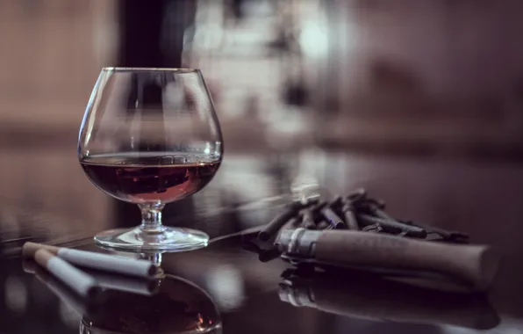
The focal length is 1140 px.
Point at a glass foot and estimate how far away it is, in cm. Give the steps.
Pixel: (153, 239)
Opposite edges: (95, 240), (208, 239)
Apparent size = √((208 - 95)² + (240 - 239)²) = 113 px
True size ≈ 7.2 cm
Distance = focal length × true size / apparent size = 1140 × 7.2 / 113 = 72.6 cm
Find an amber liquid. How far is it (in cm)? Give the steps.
Pixel: (148, 177)
Opposite edges: (83, 170), (211, 178)
Apparent size = √((211 - 83)² + (178 - 170)²) = 128 px
True size ≈ 8.4 cm
Distance = focal length × true size / apparent size = 1140 × 8.4 / 128 = 74.8 cm
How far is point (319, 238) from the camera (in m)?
0.66
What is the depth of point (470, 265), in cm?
61.1
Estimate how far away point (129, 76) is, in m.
0.75
